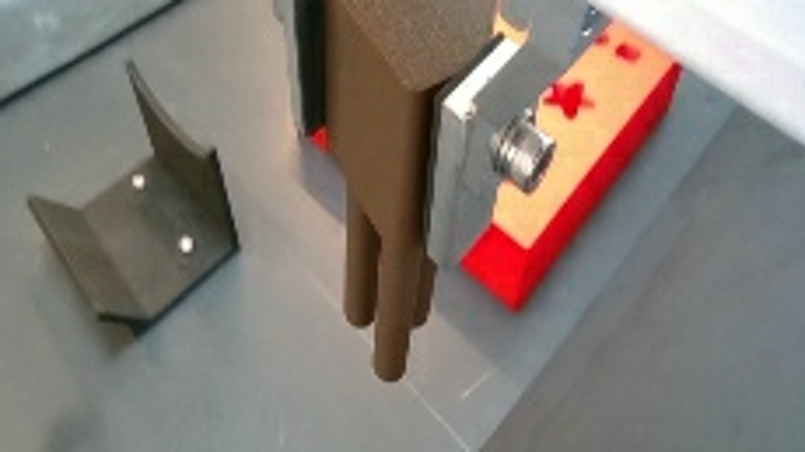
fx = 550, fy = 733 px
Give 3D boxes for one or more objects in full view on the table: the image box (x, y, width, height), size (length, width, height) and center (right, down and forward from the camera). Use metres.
black metal bracket: [28, 63, 210, 266]; [0.115, 0.104, 0.059]; [-0.199, 0.000, 0.387] m

